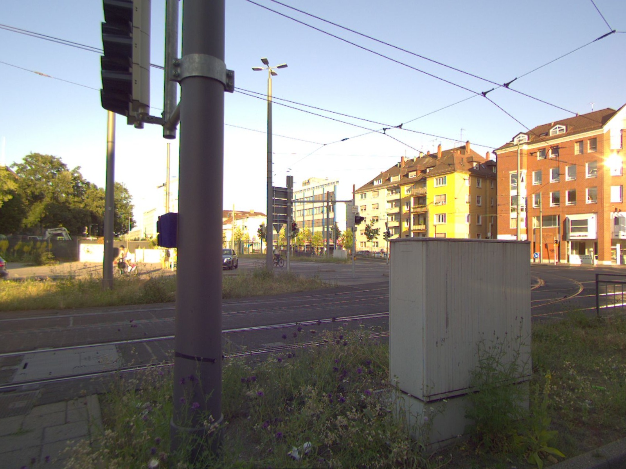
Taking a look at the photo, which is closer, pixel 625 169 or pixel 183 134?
pixel 183 134

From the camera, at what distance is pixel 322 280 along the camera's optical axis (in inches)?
583

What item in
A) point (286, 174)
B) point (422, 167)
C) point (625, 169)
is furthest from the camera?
point (422, 167)

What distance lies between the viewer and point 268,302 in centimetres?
986

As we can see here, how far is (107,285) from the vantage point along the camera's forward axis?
11113 mm

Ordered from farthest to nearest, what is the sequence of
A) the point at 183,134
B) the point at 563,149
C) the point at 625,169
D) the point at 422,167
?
the point at 422,167 > the point at 563,149 > the point at 625,169 > the point at 183,134

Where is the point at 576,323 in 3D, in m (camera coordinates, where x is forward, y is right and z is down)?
(7.59, 5.03, 1.65)

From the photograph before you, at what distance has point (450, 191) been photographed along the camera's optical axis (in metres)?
68.0

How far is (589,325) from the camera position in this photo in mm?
6990

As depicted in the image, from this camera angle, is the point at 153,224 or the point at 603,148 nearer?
the point at 153,224

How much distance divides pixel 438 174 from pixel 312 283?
202ft

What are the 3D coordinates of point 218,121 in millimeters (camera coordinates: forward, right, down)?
(2230, -554, -634)

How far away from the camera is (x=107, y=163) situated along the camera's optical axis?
447 inches

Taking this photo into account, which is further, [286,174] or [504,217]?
[504,217]

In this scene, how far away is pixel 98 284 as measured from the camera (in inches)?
433

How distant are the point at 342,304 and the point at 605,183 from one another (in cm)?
5600

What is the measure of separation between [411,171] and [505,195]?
2282 centimetres

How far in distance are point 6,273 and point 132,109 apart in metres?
12.3

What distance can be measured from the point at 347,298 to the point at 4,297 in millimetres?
8614

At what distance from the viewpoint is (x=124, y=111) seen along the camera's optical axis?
10.2 feet

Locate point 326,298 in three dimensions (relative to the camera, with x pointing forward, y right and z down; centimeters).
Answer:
(1072, 35, 172)

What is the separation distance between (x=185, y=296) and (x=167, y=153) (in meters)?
27.3

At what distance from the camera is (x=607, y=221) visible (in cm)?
5115
